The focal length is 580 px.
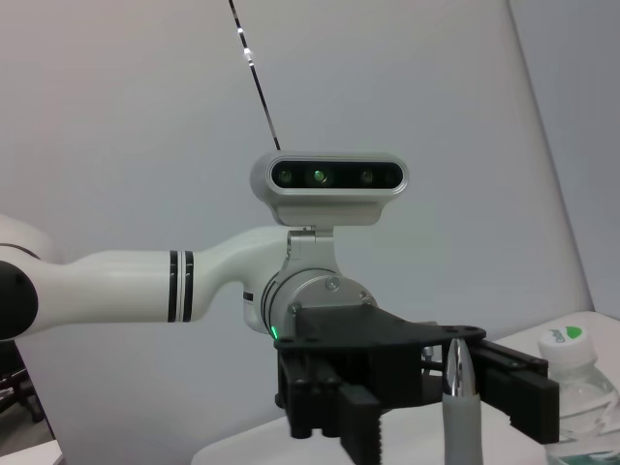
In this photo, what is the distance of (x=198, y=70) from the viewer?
0.78m

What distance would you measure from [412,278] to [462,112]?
0.24 meters

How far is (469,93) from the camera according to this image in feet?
2.67

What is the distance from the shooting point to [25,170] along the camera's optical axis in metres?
0.73

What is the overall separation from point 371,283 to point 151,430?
0.36 metres

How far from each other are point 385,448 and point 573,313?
0.38m

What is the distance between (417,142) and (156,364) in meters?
0.47

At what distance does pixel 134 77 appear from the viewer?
2.501 feet

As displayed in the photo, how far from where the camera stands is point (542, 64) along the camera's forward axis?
770mm

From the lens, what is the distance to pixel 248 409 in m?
0.83

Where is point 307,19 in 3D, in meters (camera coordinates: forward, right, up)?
(0.797, -0.012, 0.290)

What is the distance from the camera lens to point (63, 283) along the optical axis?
1.323 ft

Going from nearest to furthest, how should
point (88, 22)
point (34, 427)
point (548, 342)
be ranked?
1. point (548, 342)
2. point (88, 22)
3. point (34, 427)

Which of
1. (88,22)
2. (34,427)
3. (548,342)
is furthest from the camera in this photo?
(34,427)

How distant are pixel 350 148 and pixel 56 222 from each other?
15.53 inches

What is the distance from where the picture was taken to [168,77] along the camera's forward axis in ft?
2.53

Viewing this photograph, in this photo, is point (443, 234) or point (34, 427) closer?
point (443, 234)

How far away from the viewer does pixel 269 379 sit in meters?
0.83

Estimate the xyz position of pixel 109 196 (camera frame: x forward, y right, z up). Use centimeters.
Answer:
(76.2, -26.7, 4.9)

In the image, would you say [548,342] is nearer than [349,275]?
Yes

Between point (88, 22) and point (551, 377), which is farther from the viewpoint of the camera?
point (88, 22)

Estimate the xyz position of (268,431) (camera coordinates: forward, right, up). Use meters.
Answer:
(0.786, -0.064, -0.264)

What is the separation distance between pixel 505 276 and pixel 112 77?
0.60 m
